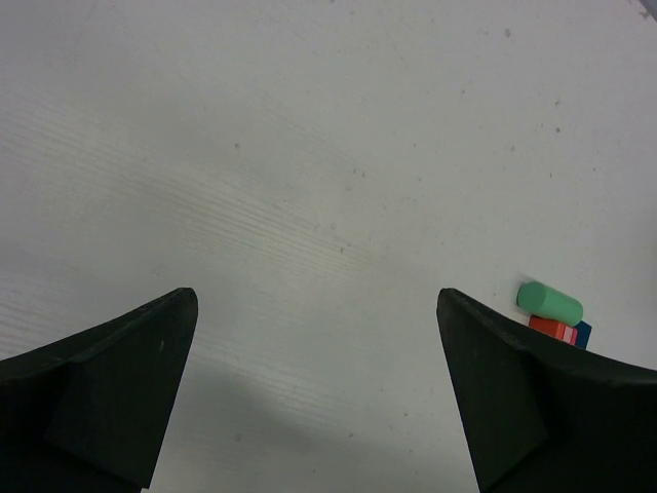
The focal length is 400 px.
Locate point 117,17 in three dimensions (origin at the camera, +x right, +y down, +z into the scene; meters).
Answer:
(-0.124, -0.132, 0.226)

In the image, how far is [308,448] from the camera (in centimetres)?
28.1

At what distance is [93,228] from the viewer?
0.726 feet

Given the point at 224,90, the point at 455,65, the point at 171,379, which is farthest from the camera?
the point at 455,65

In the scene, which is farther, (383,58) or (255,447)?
(383,58)

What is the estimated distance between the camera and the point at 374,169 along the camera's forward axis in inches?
12.00

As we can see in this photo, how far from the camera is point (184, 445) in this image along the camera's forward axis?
24.3 centimetres

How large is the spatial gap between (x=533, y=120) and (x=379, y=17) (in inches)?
7.34

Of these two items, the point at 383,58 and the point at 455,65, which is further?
the point at 455,65

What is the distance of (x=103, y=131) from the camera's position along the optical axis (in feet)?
0.732

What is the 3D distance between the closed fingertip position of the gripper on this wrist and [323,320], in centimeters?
14.1

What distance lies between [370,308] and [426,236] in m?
0.077

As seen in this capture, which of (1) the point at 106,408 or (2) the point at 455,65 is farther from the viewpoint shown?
(2) the point at 455,65

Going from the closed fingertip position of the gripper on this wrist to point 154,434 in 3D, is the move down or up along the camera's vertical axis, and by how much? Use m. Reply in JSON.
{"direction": "down", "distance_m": 0.030}

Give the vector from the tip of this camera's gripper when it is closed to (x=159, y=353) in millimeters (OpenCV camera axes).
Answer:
(-44, 7, -30)

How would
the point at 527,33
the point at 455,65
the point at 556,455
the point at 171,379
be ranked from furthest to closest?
the point at 527,33, the point at 455,65, the point at 171,379, the point at 556,455

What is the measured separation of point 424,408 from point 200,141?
10.51 inches

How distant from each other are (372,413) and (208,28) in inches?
11.47

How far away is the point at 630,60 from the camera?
1.517ft

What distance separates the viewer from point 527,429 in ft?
0.271

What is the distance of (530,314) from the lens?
15.37 inches

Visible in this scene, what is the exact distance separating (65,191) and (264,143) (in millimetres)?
118

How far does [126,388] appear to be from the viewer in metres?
0.100

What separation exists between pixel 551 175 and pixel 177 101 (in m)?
0.353

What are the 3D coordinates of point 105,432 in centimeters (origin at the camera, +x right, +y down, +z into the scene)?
(-5.3, 4.2, 9.1)

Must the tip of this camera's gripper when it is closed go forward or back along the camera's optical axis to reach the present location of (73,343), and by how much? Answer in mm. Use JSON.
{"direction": "back", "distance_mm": 57}

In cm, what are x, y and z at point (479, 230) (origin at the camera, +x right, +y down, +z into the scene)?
(12.9, -1.7, 35.6)
